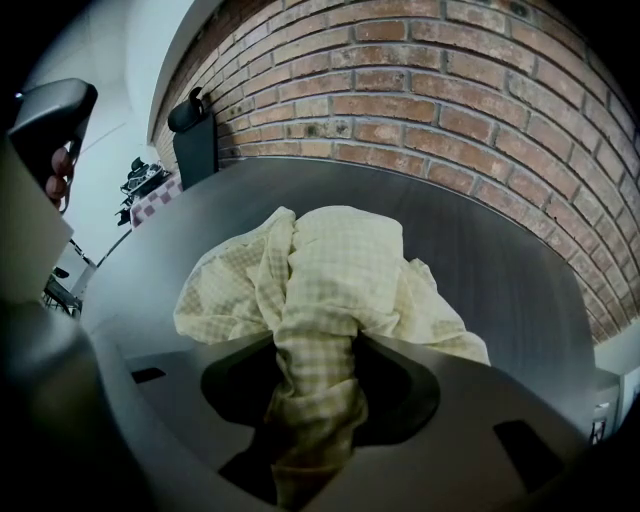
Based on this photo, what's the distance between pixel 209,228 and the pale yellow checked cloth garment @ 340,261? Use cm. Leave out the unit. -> 24.3
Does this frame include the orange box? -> no
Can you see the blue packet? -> no
